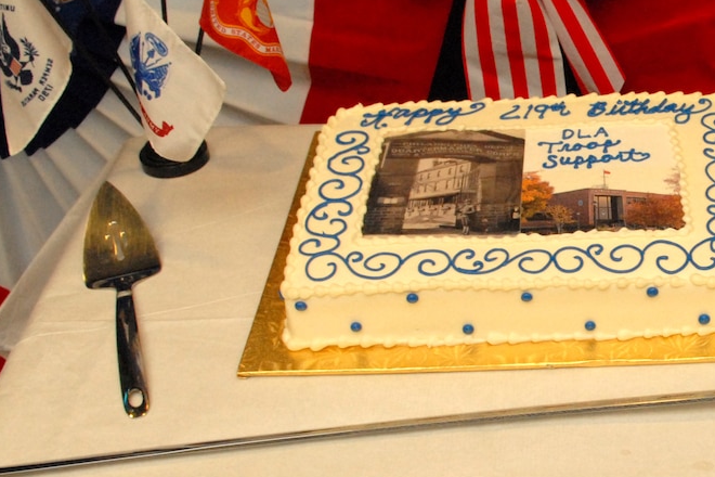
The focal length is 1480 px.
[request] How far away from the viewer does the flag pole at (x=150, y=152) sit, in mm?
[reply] Around 1533 mm.
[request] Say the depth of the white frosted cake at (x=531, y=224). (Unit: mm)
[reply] Around 1318 mm.
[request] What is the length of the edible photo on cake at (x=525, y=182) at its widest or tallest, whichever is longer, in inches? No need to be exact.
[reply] Around 11 in.
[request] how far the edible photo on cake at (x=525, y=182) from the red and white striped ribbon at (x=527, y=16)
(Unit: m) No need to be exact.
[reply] Around 0.35 m.
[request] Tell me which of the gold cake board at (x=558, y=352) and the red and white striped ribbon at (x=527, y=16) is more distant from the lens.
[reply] The red and white striped ribbon.
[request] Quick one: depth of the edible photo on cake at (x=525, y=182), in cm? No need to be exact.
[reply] Around 136 cm.
